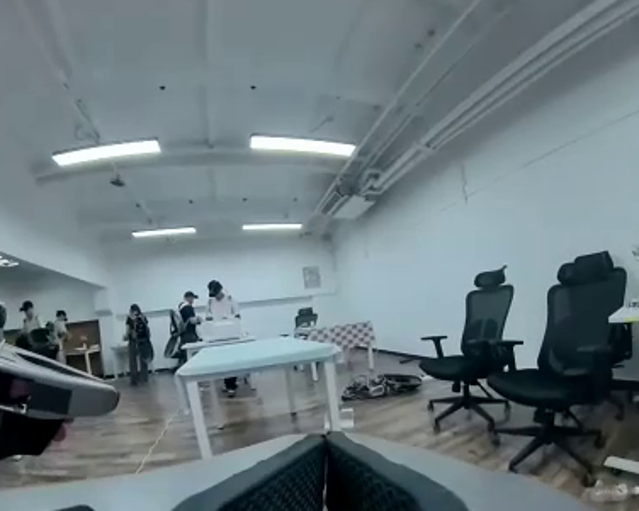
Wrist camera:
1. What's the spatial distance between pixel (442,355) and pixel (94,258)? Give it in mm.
6603 mm
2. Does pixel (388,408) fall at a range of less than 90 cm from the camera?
no
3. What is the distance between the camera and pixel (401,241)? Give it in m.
4.376 m
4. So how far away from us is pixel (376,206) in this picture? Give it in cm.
516.2 cm
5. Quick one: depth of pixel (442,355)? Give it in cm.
193.7 cm
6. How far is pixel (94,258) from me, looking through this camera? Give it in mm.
4604 mm
